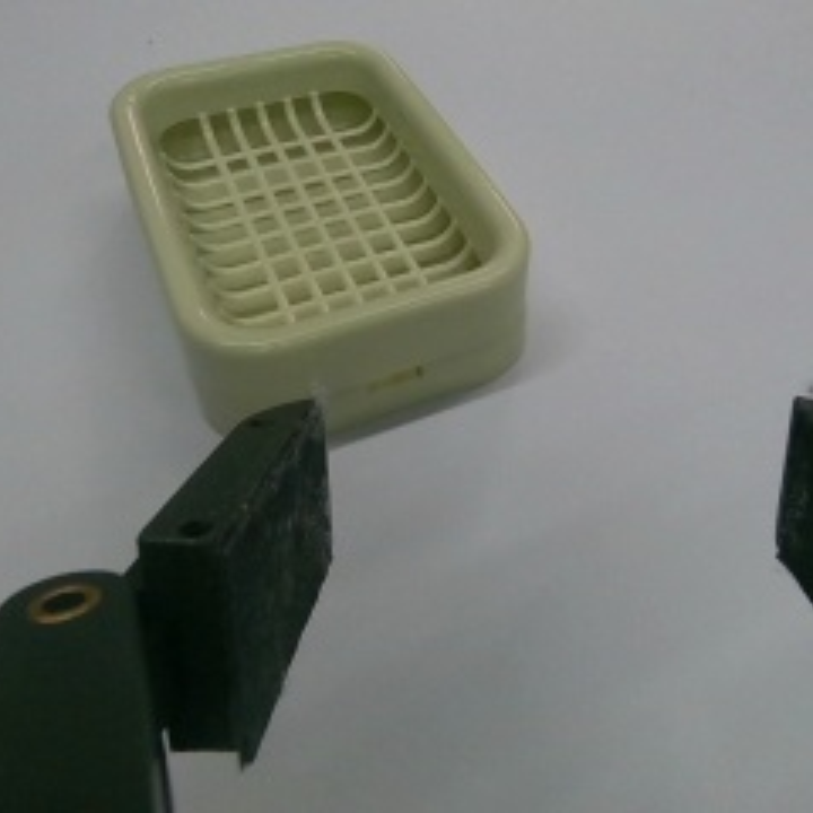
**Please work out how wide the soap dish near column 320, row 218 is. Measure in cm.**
8.2 cm

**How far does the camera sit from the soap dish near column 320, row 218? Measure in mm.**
201 mm

